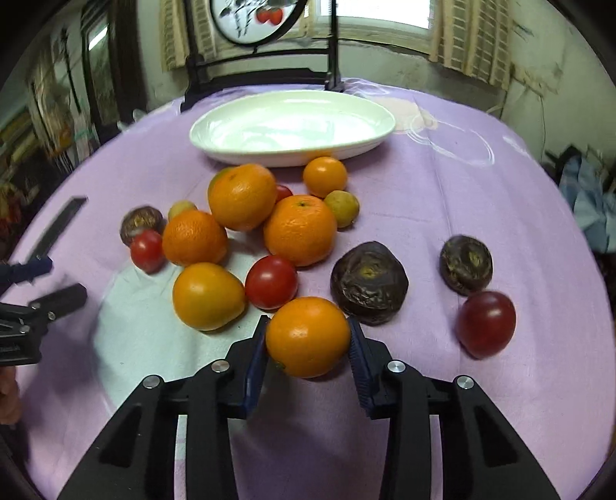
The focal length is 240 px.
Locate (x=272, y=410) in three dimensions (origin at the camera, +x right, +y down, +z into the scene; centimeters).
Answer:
(-1.9, 7.5, 10.3)

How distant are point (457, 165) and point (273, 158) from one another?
0.702 feet

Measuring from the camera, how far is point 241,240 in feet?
0.555

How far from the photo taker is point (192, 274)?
114mm

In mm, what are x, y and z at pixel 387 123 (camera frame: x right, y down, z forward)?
(95, -170, 243)

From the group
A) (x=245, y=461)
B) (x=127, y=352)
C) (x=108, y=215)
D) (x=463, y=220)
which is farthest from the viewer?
(x=108, y=215)

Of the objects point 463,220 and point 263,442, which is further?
point 463,220

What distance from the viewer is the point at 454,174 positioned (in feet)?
0.710

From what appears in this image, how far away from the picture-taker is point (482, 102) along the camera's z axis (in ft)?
2.140

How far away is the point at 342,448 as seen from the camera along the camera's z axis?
0.293ft

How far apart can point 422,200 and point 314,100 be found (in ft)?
0.877

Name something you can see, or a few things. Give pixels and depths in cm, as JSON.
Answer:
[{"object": "dark red fruit", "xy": [486, 323], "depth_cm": 9.7}, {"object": "empty white oval plate", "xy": [270, 158], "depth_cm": 18.5}]

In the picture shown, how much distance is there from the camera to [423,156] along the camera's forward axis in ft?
0.778

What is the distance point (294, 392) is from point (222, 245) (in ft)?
0.315

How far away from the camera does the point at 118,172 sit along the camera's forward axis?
0.262 metres

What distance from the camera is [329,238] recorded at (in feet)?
0.460

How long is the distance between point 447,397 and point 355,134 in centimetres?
28.6

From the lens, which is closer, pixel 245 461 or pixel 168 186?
pixel 245 461
